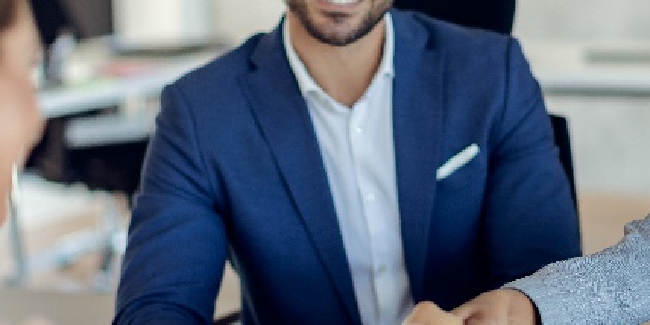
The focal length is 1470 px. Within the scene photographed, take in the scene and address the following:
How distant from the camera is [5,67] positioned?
1147 mm

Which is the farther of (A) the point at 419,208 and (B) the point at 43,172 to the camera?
(B) the point at 43,172

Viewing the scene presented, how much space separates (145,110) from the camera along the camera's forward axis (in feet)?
21.3

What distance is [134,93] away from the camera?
5505 millimetres

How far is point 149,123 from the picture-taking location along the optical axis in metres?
5.82

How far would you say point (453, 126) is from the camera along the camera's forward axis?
2.37m

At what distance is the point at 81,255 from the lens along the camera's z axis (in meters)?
6.10

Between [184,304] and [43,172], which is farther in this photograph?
[43,172]

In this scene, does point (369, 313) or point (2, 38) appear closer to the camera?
point (2, 38)

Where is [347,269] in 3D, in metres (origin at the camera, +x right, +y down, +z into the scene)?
(0.03, 0.17, 2.30)

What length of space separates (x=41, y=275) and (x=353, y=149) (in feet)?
12.6

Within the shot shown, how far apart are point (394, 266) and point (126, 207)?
4.56m

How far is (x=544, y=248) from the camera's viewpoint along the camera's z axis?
7.60 ft

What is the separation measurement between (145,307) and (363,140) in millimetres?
449

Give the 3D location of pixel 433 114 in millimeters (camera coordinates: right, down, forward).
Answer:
(175, -77, 2373)

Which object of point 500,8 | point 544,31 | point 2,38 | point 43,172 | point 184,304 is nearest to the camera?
point 2,38

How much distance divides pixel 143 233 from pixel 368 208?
36 centimetres

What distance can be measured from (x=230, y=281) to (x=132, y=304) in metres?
0.84

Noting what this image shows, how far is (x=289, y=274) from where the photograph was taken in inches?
91.1

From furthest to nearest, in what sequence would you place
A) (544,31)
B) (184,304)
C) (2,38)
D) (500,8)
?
1. (544,31)
2. (500,8)
3. (184,304)
4. (2,38)

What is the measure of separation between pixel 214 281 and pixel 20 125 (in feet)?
3.69

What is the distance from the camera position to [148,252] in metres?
2.24

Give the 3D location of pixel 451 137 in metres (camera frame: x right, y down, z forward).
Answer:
(0.20, -0.04, 2.37)
